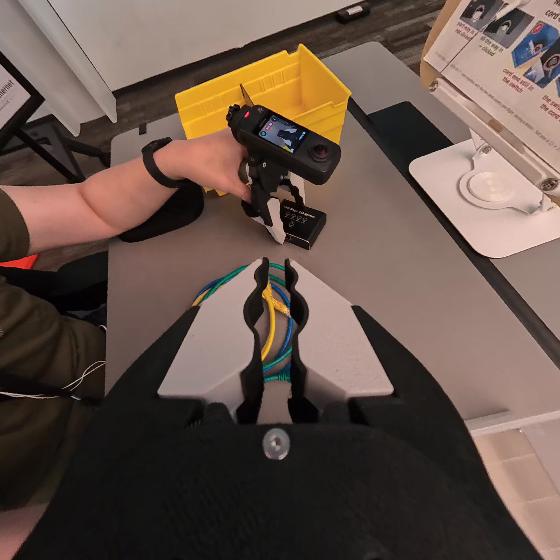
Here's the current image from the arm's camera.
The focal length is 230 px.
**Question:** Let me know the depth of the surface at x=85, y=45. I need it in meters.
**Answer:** 1.899

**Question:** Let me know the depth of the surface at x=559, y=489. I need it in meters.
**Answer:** 0.233

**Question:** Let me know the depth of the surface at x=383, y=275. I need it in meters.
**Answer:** 0.358

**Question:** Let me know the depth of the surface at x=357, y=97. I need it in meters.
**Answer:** 0.543

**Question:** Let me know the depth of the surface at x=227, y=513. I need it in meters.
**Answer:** 0.041

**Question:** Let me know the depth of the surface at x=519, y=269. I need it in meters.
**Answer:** 0.331

